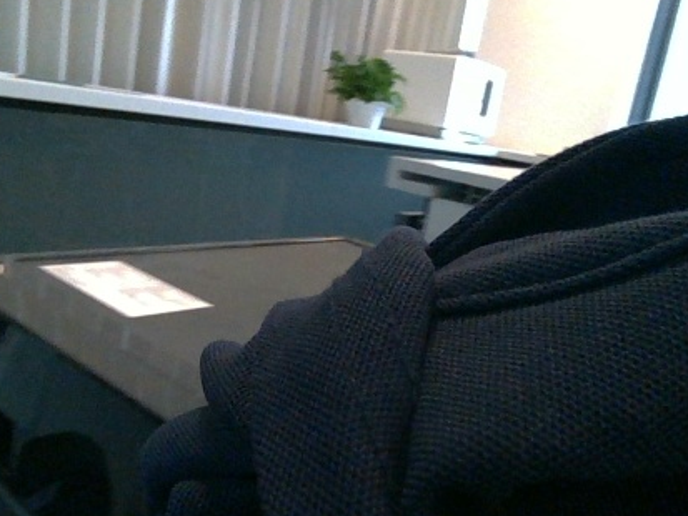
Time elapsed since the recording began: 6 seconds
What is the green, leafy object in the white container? It is a potted plant.
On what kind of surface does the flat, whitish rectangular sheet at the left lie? It lies on a flat, dark grey surface that resembles a tabletop.
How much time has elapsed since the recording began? Six seconds have elapsed since the recording began.
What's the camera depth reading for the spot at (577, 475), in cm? 6.8 cm.
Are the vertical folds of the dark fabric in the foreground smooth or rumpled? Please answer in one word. Rumpled
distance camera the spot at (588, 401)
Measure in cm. 6.8 cm.
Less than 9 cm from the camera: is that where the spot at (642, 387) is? Yes.
